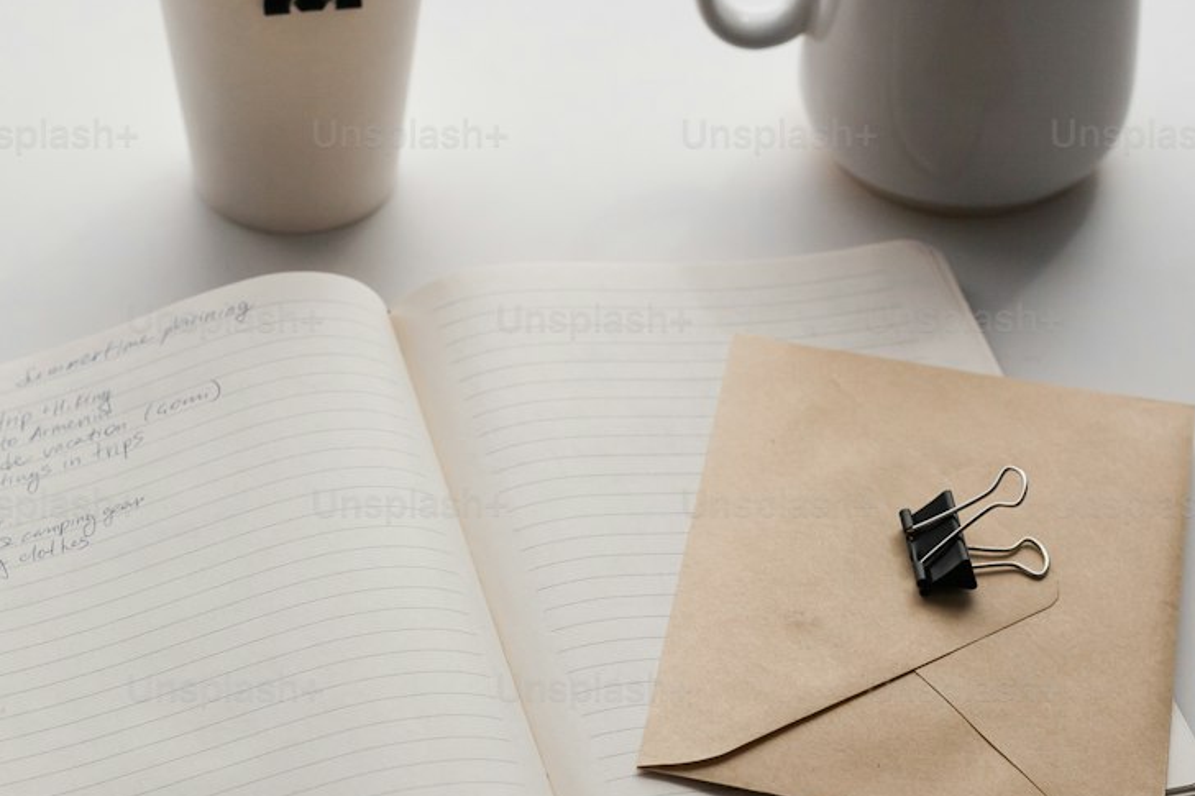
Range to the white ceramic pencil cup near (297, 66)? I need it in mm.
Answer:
780 millimetres
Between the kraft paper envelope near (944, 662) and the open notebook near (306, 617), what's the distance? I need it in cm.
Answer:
14.6 centimetres
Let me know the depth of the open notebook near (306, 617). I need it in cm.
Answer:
70.6 centimetres
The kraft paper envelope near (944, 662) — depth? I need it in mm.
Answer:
712 millimetres
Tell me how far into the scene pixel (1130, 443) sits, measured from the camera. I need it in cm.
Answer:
75.8 centimetres
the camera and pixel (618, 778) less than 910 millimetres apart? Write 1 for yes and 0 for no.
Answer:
1
